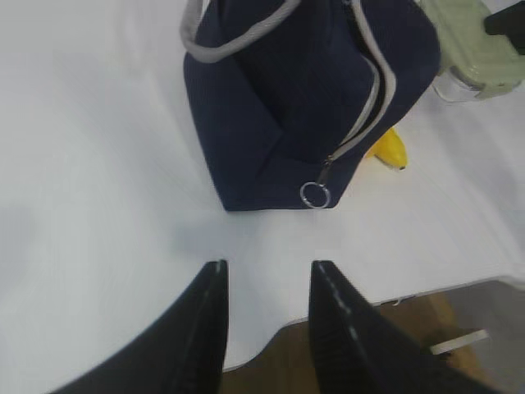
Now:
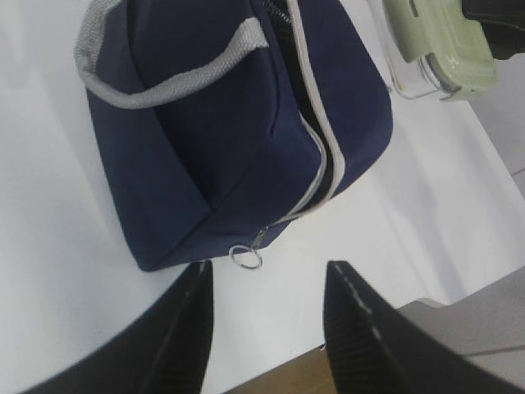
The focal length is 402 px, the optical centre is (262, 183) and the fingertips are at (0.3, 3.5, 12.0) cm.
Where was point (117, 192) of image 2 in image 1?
[204, 135]
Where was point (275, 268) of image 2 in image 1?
[349, 217]
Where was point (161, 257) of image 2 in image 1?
[242, 192]
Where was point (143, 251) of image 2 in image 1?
[227, 186]
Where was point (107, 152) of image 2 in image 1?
[198, 106]
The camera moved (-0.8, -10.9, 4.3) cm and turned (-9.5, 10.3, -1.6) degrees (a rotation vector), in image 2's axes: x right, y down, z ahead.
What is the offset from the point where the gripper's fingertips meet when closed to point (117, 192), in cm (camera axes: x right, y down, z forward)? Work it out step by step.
In image 1: (204, 135)
Lens distortion: small
Corrected for the turn = (204, 135) rotated by (9.5, -10.3, 1.6) degrees = (126, 59)
Disparity in y = 59 − 192 = -133 px
Pixels from centre = 59 − 183 = -124 px
Depth = (focal length × move down − pixels from centre × move ahead) / disparity = (402 × (-10.9) − (-124) × 4.3) / (-133) = (-4381.8 − (-533.2)) / (-133) = -3848.6 / (-133) = 28.9 cm
Right of the camera = (x − centre x) × depth / focal length = (117 − 262) × 28.9 / 402 = -10.4 cm
Down from the camera = (y − centre y) × depth / focal length = (192 − 183) × 28.9 / 402 = 0.6 cm
From the fingertips = (right, down, depth) − fingertips = (-10.4, 0.6, 28.9) − (0.3, 3.5, 12.0) = (-10.7, -2.9, 16.9) cm
Between the fingers? no
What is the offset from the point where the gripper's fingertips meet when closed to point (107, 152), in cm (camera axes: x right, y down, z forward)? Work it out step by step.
In image 1: (198, 106)
Lens distortion: small
Corrected for the turn = (198, 106) rotated by (9.5, -10.3, 1.6) degrees = (119, 25)
Disparity in y = 25 − 152 = -127 px
Pixels from centre = 25 − 183 = -158 px
Depth = (focal length × move down − pixels from centre × move ahead) / disparity = (402 × (-10.9) − (-158) × 4.3) / (-127) = (-4381.8 − (-679.4)) / (-127) = -3702.4 / (-127) = 29.2 cm
Right of the camera = (x − centre x) × depth / focal length = (107 − 262) × 29.2 / 402 = -11.3 cm
Down from the camera = (y − centre y) × depth / focal length = (152 − 183) × 29.2 / 402 = -2.3 cm
From the fingertips = (right, down, depth) − fingertips = (-11.3, -2.3, 29.2) − (0.3, 3.5, 12.0) = (-11.6, -5.8, 17.2) cm
Between the fingers? no
